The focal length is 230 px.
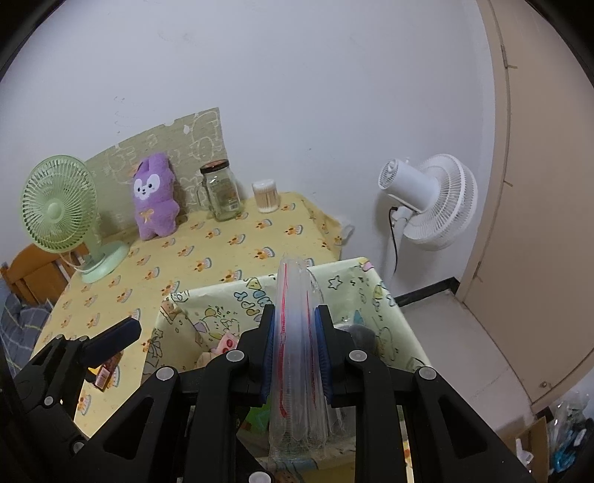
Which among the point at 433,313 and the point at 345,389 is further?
the point at 433,313

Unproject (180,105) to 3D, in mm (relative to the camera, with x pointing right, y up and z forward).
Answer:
(-301, 391, 448)

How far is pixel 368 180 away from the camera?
67.5 centimetres

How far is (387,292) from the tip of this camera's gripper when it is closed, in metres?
0.08

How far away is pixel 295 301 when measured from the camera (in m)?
0.11

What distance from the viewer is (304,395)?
85 mm

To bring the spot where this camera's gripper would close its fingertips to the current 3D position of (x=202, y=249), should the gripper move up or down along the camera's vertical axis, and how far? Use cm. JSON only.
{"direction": "up", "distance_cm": 4.8}

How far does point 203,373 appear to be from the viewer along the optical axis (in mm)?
66

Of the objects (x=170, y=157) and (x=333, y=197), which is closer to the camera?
(x=170, y=157)

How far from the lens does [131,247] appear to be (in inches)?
20.18

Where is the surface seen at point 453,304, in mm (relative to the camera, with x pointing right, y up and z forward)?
(919, -286, 1073)

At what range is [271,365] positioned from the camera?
8.1cm

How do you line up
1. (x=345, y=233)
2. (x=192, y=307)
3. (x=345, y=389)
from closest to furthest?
(x=345, y=389) → (x=192, y=307) → (x=345, y=233)

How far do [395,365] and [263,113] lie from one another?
0.60 meters

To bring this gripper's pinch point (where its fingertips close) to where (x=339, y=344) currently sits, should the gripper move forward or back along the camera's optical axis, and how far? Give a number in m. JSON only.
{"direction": "back", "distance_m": 0.043}

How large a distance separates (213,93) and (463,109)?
85.5 cm

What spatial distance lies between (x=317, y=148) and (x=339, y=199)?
0.18 metres

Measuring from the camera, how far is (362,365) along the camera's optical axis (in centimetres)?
7.2

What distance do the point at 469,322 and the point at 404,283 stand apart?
19.59 inches

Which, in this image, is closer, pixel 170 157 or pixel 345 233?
pixel 170 157

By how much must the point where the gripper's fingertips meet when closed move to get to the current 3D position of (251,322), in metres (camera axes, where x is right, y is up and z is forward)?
(-0.044, -0.030, 0.085)

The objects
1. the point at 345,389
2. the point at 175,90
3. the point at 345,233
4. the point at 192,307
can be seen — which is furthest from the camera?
the point at 345,233

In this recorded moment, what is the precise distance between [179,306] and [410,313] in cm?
119.0

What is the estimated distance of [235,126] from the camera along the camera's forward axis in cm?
51.9

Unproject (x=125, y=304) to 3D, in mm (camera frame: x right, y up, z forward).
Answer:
(-312, -92, 329)

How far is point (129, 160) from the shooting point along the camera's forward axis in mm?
488

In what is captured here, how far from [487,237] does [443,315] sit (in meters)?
0.49
